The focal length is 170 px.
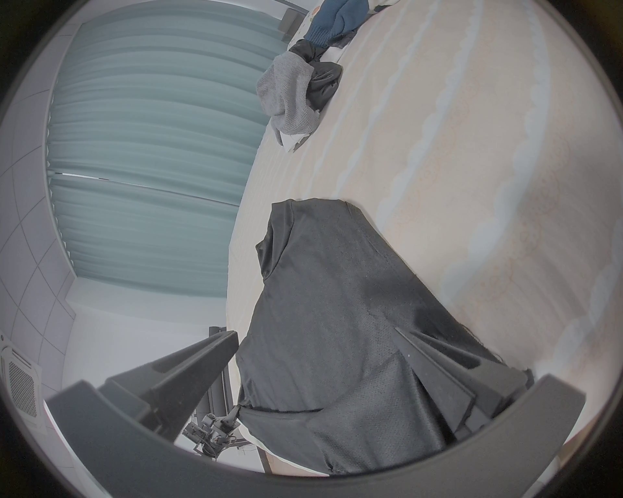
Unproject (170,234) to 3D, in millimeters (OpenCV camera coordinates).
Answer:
(-1535, -153, 1498)

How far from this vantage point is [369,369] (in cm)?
11.2

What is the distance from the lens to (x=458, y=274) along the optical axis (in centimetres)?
8.0

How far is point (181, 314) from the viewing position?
1919 mm

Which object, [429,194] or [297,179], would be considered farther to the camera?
[297,179]

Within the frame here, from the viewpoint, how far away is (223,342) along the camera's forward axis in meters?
0.074

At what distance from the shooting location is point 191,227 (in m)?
1.550

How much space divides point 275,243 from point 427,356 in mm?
275

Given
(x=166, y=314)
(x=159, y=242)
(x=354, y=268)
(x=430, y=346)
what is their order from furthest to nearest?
1. (x=166, y=314)
2. (x=159, y=242)
3. (x=354, y=268)
4. (x=430, y=346)

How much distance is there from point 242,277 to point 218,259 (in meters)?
1.593

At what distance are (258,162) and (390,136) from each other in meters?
0.937

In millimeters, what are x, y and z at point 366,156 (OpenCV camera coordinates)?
(58, -97, 160)

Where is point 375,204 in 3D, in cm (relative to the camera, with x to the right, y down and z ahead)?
(5.8, -4.0, 14.4)

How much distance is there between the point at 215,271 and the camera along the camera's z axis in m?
2.106

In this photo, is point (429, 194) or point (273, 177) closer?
point (429, 194)

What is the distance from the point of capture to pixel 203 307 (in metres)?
2.180

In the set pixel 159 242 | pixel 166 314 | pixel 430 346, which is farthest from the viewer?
pixel 166 314

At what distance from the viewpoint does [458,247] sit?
0.269 ft

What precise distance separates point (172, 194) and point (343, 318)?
1.828 metres

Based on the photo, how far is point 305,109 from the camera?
0.762 feet

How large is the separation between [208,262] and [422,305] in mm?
2325

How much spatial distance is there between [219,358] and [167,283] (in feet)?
8.717

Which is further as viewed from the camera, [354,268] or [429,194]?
[354,268]
